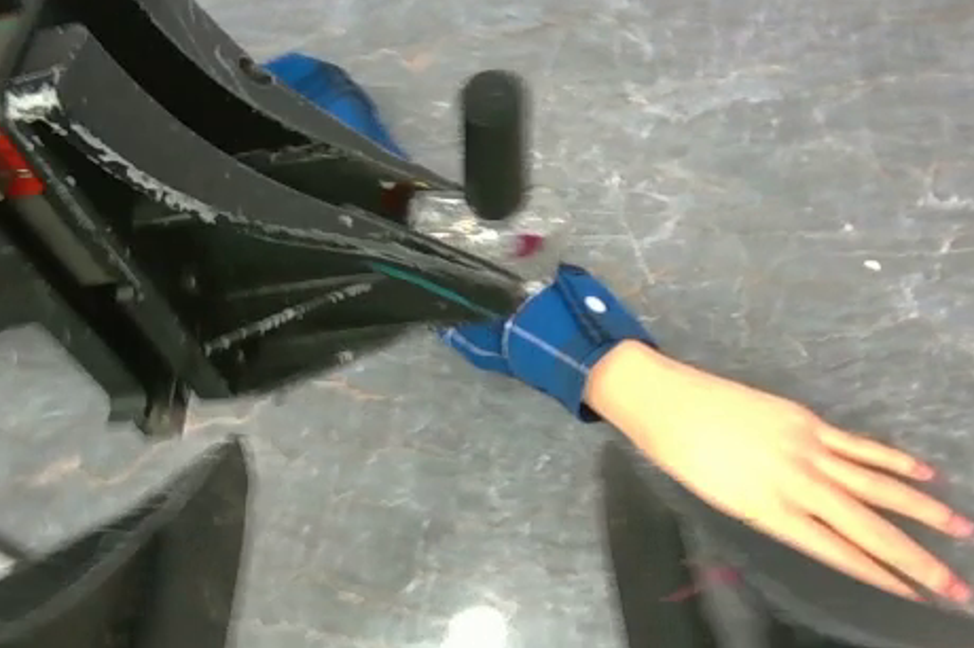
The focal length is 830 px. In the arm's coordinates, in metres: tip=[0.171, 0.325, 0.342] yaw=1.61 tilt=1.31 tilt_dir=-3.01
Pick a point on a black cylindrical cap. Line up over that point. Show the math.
Black cylindrical cap: pixel (494, 94)
Going straight down, the gripper lands at: (623, 634)
Error right in the picture ≈ 0.017 m, ignoring height (the point only appears left of the landing spot because of the viewpoint)
Error up in the picture ≈ 0.075 m
Picture right, in the arm's axes = (cos(yaw), sin(yaw)) = (cos(1.61), sin(1.61)) = (-0.039, 0.999)
Picture up, in the arm's axes = (-sin(yaw), cos(yaw)) = (-0.999, -0.039)
Move = error right × picture right + error up × picture up = 0.017 × (-0.039, 0.999) + 0.075 × (-0.999, -0.039) = (-0.076, 0.014) m
Goal = tip + move = (0.171, 0.325) + (-0.076, 0.014) = (0.095, 0.339) m
Length of the move = √((-0.076)² + 0.014²) = 0.077 m
Lined up before moving (within 0.02 m)? 0.077 ≥ 0.02, so no
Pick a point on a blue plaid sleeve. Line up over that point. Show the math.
Blue plaid sleeve: pixel (570, 325)
Going straight down, the gripper lands at: (623, 634)
Error right in the picture ≈ -0.008 m
Error up in the picture ≈ 0.157 m
Picture right, in the arm's axes = (cos(yaw), sin(yaw)) = (cos(1.61), sin(1.61)) = (-0.039, 0.999)
Picture up, in the arm's axes = (-sin(yaw), cos(yaw)) = (-0.999, -0.039)
Move = error right × picture right + error up × picture up = -0.008 × (-0.039, 0.999) + 0.157 × (-0.999, -0.039) = (-0.157, -0.014) m
Goal = tip + move = (0.171, 0.325) + (-0.157, -0.014) = (0.014, 0.311) m
Length of the move = √((-0.157)² + (-0.014)²) = 0.158 m
Lined up before moving (within 0.02 m)? 0.158 ≥ 0.02, so no
